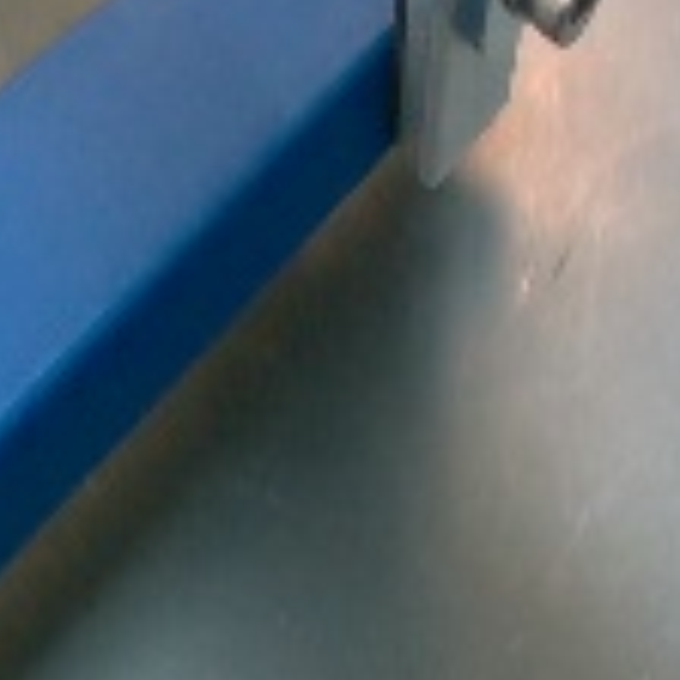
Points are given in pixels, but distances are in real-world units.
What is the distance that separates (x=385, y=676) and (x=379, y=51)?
66 millimetres

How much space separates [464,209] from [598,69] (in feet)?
0.125

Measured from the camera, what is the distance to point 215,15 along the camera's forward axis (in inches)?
5.35

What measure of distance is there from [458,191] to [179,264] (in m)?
0.065

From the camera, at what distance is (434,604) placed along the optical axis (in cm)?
14.0

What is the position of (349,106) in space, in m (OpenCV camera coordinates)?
(0.001, -0.025, 0.135)

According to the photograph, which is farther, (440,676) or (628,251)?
(628,251)

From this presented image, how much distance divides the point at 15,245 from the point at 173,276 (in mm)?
20

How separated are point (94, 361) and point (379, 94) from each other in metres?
0.053

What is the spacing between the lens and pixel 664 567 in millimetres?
143

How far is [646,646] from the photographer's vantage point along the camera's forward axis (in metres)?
0.138

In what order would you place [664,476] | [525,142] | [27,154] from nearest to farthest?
1. [27,154]
2. [664,476]
3. [525,142]

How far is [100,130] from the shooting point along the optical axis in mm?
126

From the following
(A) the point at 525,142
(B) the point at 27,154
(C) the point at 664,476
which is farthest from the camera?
(A) the point at 525,142

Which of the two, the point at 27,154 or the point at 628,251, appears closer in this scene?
the point at 27,154

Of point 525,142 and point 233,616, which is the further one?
point 525,142

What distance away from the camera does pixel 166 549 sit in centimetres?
14.2

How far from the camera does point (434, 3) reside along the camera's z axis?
0.123 meters

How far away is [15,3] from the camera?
18.6 centimetres

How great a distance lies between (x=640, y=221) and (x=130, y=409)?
0.305 feet

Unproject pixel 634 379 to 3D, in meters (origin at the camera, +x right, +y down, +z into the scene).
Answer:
(0.047, 0.004, 0.155)

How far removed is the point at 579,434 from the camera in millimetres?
151

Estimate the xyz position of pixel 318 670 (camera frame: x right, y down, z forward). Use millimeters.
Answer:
(-3, 34, 136)
